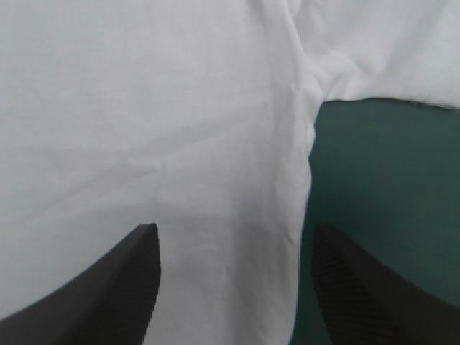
Compared with the fingertips, the T-shirt at pixel (130, 152) sits off to the side by 4.7 centimeters to the left.
From the lens, the folded-over sleeve at pixel (369, 48) is about 15.4 centimeters away.
Centering the tool tip on the folded-over sleeve at pixel (369, 48) calls for a sideways translation of 5.9 centimeters to the right.
